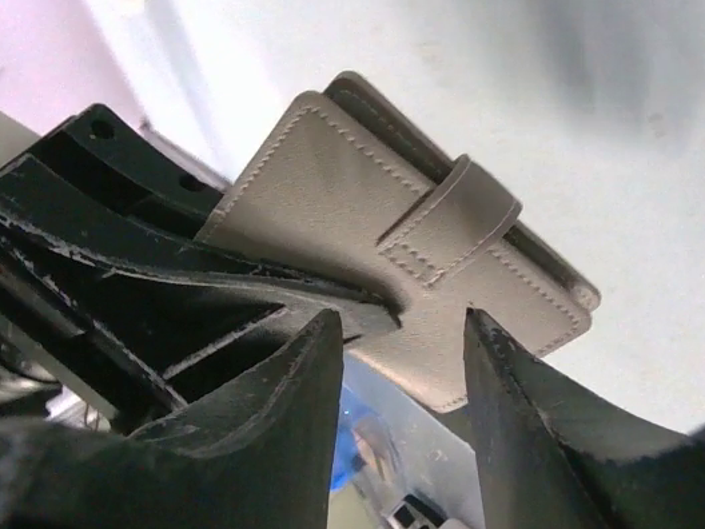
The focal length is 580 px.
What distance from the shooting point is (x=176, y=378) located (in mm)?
192

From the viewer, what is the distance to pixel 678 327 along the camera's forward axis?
0.205 m

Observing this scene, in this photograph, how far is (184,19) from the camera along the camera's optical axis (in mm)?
436

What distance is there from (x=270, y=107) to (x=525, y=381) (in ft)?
1.135

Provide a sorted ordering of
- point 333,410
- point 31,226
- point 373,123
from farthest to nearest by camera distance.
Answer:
point 31,226 → point 373,123 → point 333,410

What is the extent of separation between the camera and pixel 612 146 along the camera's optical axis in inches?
7.21

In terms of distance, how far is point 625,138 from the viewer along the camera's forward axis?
0.177 metres

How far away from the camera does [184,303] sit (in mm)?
190

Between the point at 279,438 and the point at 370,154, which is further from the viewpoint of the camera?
the point at 370,154

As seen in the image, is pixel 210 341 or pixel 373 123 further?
pixel 210 341

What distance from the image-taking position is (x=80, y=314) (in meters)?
0.181

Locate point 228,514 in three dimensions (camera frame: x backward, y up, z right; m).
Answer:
(-0.058, -0.024, -0.012)

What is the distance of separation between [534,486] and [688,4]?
134mm

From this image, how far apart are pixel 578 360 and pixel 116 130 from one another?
222 mm

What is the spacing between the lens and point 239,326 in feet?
0.613

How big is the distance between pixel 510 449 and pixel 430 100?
0.641ft

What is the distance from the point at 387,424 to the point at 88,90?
0.547 m

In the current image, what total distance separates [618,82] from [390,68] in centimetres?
11.8

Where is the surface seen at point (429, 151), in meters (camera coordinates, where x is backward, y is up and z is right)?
(-0.148, 0.029, 0.020)

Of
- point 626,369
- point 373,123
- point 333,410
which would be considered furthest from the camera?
point 626,369

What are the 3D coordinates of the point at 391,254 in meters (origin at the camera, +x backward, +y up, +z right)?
(-0.163, 0.003, 0.012)

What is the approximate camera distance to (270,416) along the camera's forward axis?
7.9cm

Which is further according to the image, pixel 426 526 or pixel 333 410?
pixel 426 526
